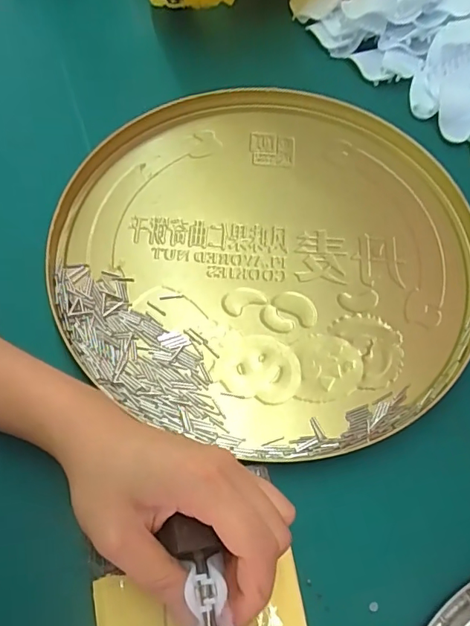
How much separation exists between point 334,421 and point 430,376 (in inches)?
2.91

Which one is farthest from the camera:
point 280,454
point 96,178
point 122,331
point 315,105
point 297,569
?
point 315,105

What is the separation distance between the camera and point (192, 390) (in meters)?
0.318

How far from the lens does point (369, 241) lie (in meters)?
0.379

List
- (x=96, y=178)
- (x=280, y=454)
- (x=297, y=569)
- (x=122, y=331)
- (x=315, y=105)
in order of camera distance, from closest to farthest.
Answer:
(x=297, y=569)
(x=280, y=454)
(x=122, y=331)
(x=96, y=178)
(x=315, y=105)

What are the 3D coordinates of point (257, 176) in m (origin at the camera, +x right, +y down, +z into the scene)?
(0.018, -0.104, 0.409)

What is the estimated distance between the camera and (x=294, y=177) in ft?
1.342

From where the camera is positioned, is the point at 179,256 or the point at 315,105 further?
the point at 315,105

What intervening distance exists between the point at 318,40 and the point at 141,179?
24.0 cm

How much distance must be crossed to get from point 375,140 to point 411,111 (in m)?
0.067

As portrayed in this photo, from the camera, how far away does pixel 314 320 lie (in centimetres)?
34.4

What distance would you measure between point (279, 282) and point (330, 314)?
44 mm

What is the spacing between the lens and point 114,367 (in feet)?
1.052

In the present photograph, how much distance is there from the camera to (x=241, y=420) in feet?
1.017

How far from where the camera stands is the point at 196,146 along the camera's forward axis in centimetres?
41.6

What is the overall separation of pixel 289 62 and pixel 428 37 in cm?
13.5

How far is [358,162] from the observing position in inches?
16.76

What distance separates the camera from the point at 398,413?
312mm

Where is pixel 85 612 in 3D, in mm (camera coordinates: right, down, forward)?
(-80, 160, 249)

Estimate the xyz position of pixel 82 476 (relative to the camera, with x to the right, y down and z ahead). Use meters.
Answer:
(-0.073, 0.078, 0.230)

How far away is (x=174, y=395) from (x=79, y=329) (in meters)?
0.078

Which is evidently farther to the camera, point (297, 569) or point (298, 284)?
point (298, 284)

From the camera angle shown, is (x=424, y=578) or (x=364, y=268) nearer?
(x=424, y=578)
